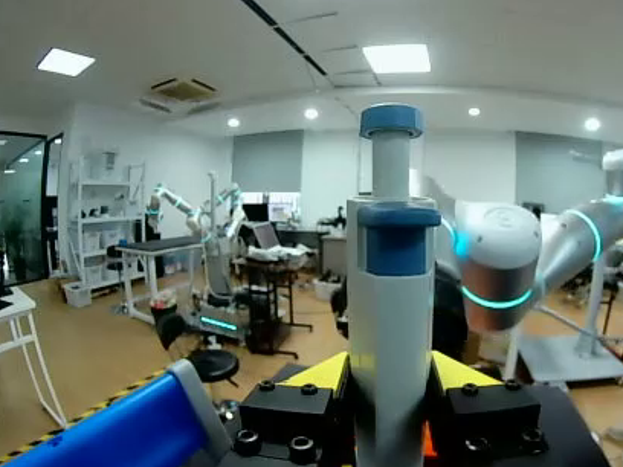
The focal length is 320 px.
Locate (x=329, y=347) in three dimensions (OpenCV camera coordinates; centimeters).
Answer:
(12.0, 94.4, 259.0)

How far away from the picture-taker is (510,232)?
302mm

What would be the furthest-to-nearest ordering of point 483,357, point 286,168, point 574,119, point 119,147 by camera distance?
point 286,168, point 119,147, point 574,119, point 483,357

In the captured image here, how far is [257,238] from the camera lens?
254.1 cm

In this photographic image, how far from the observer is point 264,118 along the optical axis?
4980 mm

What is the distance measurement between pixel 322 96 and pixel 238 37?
5.300ft

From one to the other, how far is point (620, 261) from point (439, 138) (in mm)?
3639

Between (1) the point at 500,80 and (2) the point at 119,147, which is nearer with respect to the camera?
(1) the point at 500,80

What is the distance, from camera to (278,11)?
2057mm

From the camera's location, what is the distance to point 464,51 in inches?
93.97

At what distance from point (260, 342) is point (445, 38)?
299.0 centimetres

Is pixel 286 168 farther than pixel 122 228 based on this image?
Yes

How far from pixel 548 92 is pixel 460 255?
3.885 meters

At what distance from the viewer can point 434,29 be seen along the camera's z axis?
2.115 meters

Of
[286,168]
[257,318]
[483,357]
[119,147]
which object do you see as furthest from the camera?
[286,168]

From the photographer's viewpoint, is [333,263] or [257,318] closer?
[257,318]

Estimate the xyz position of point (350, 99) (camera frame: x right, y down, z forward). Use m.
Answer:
(0.445, -1.729, 3.937)

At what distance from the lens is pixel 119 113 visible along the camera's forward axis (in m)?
4.008

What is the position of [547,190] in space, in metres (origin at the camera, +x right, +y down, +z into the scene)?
(3.791, -0.738, 4.238)

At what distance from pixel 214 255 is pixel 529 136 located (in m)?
4.946

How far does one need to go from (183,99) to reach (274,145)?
7.613ft

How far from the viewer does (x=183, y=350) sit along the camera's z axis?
2.435 meters

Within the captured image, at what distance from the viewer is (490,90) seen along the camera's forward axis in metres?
3.036
